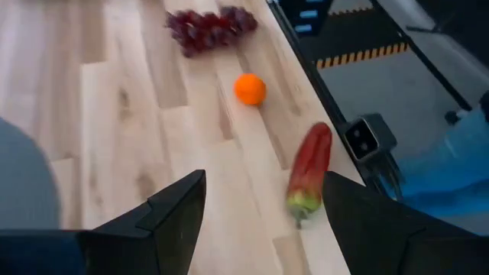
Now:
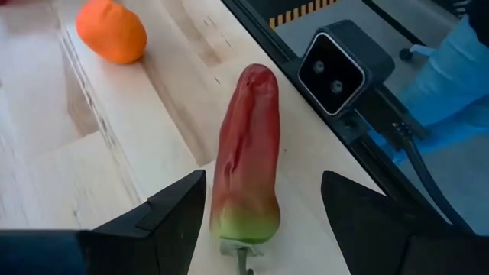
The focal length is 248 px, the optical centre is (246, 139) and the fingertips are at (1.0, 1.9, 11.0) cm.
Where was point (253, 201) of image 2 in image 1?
[311, 191]
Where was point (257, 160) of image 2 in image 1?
[316, 173]
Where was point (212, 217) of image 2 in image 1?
[288, 196]
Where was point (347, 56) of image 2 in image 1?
[372, 133]
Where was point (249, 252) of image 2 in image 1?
[304, 216]
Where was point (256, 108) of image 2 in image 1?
[319, 148]
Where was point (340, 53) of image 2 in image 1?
[369, 131]
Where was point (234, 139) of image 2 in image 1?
[306, 161]
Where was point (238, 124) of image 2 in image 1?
[309, 155]
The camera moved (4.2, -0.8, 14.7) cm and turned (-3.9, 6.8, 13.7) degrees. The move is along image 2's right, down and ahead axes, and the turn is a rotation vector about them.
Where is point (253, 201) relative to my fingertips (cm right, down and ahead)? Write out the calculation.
Same point in image 1: (311, 191)
Lens distortion: small
Without the rotation = (311, 191) rotated by (3.9, -6.8, -13.7) degrees = (288, 160)
Parallax in y = 160 - 201 = -41 px
Pixels from centre = 160 - 139 = 21 px
Depth = (focal length * move down - pixels from centre * move ahead) / parallax = (248 * (-0.8) - 21 * 14.7) / (-41) = (-198.4 - 308.7) / (-41) = -507.1 / (-41) = 12.4 cm
Right of the camera = (x - centre x) * depth / focal length = (253 - 246) * 12.4 / 248 = 0.3 cm
Down from the camera = (y - centre y) * depth / focal length = (201 - 139) * 12.4 / 248 = 3.1 cm
From the fingertips = (right, down, depth) - fingertips = (0.3, 3.1, 12.4) - (1.0, 1.9, 11.0) = (-0.7, 1.2, 1.4) cm
Would closing now pinch that exact spot? maybe
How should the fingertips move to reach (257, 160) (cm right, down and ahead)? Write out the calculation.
Same point in image 1: (316, 173)
Lens distortion: small
Without the rotation = (316, 173) rotated by (3.9, -6.8, -13.7) degrees = (289, 142)
Parallax in x = 289 - 257 = 32 px
Pixels from centre = 289 - 246 = 43 px
Depth = (focal length * move right - pixels from centre * move ahead) / parallax = (248 * 4.2 - 43 * 14.7) / 32 = (1041.6 - 632.1) / 32 = 409.5 / 32 = 12.8 cm
Right of the camera = (x - centre x) * depth / focal length = (257 - 246) * 12.8 / 248 = 0.6 cm
Down from the camera = (y - centre y) * depth / focal length = (160 - 139) * 12.8 / 248 = 1.1 cm
From the fingertips = (right, down, depth) - fingertips = (0.6, 1.1, 12.8) - (1.0, 1.9, 11.0) = (-0.4, -0.8, 1.8) cm
Would closing now pinch that exact spot? no
